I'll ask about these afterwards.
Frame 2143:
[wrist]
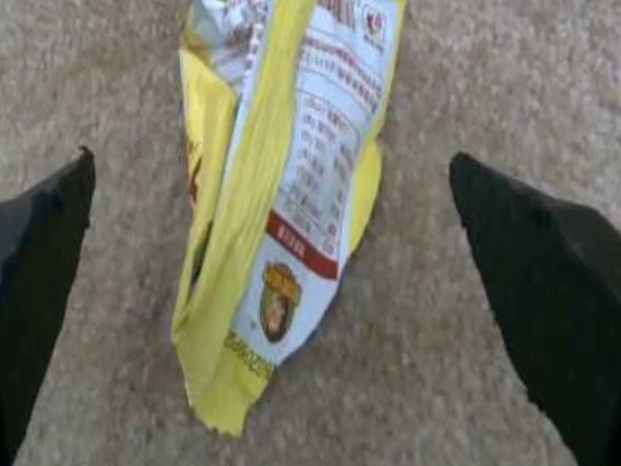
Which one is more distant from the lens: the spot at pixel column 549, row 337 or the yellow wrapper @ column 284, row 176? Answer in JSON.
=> {"answer": "yellow wrapper @ column 284, row 176"}
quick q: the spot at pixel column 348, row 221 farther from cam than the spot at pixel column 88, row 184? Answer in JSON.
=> {"answer": true}
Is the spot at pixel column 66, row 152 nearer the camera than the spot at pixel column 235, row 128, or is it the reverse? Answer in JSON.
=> {"answer": "spot at pixel column 235, row 128"}
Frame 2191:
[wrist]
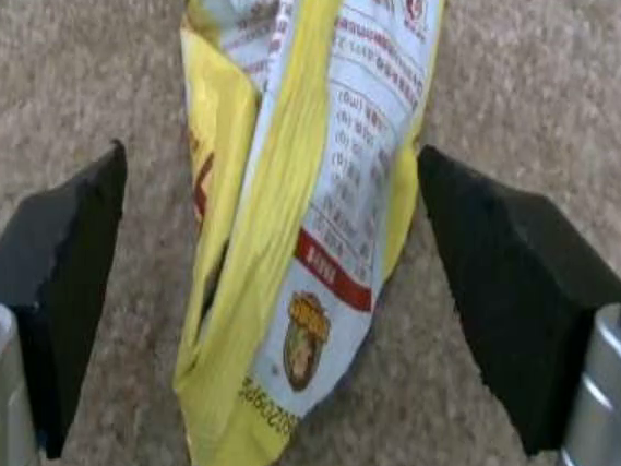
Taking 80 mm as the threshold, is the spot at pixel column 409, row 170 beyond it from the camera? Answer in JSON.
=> {"answer": true}
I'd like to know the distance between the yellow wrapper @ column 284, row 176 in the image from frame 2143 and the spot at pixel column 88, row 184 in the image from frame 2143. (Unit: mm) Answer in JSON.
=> {"answer_mm": 48}
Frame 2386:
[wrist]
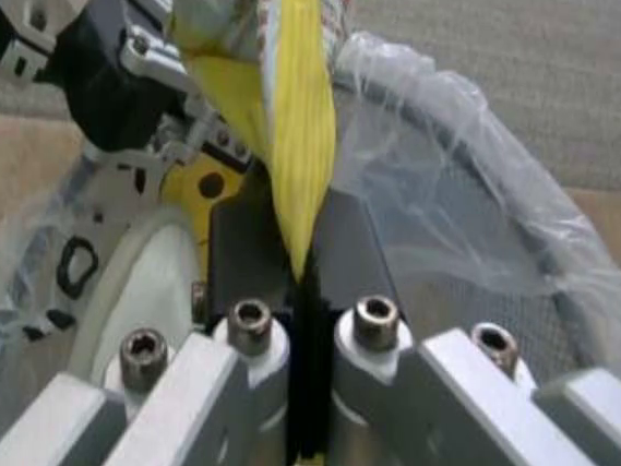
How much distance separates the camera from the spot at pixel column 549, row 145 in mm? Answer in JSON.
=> {"answer_mm": 941}
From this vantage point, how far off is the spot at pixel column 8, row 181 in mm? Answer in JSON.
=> {"answer_mm": 564}
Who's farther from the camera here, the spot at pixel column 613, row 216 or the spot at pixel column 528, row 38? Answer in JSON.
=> {"answer": "spot at pixel column 528, row 38"}
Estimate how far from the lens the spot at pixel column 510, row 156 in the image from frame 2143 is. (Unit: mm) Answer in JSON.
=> {"answer_mm": 165}
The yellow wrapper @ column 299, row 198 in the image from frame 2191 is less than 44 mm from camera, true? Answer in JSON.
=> {"answer": false}
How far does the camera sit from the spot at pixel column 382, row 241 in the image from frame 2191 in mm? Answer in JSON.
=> {"answer_mm": 128}
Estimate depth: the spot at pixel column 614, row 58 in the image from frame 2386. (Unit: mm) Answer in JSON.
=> {"answer_mm": 1212}
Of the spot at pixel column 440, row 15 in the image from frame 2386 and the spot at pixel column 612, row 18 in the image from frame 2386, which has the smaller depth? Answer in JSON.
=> {"answer": "spot at pixel column 440, row 15 in the image from frame 2386"}
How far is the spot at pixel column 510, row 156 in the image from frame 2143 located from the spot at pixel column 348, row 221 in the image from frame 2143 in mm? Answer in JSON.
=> {"answer_mm": 52}
